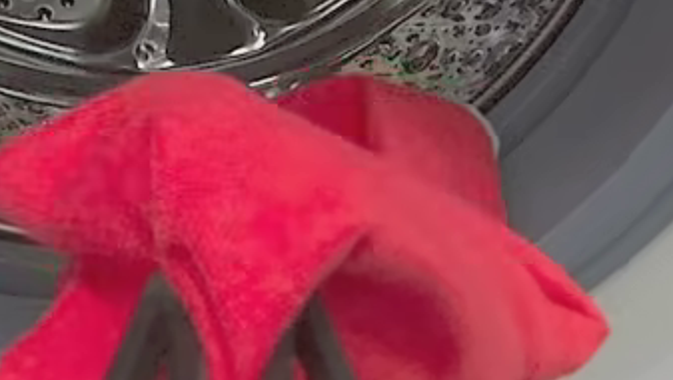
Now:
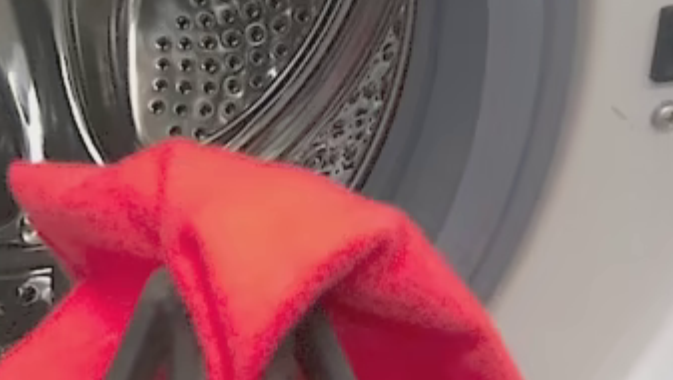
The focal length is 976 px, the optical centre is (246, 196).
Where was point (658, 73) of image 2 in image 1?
out of view
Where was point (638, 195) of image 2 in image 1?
out of view
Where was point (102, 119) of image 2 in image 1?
out of view
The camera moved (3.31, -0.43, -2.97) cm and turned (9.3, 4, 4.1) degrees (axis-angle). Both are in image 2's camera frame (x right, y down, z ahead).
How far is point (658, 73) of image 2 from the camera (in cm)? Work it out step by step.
Match in image 1: out of view, so can't triangulate
Estimated depth ≈ 25.9 cm
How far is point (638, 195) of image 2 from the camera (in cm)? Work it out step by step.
Match in image 1: out of view, so can't triangulate
Estimated depth ≈ 27.4 cm
